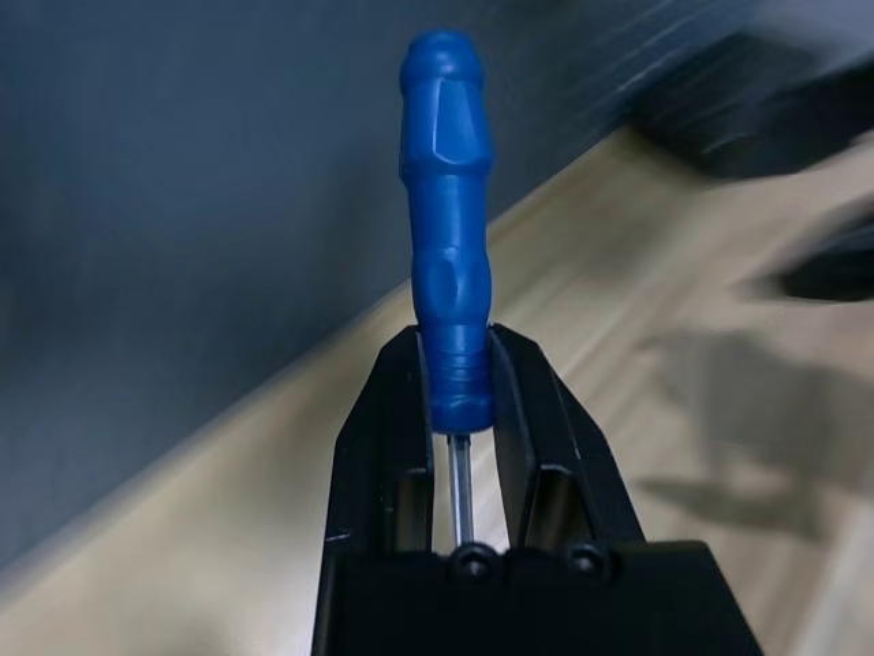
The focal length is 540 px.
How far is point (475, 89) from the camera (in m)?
0.127
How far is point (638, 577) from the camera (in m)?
0.061
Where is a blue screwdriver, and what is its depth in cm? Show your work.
Pixel: (447, 157)
Edge pixels: (413, 287), (490, 287)
Apparent size = 490 - 413 = 77 px
True size: about 1.8 cm
Depth = focal length * true size / apparent size = 540 * 1.8 / 77 = 12.6 cm
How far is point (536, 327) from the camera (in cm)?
29.6
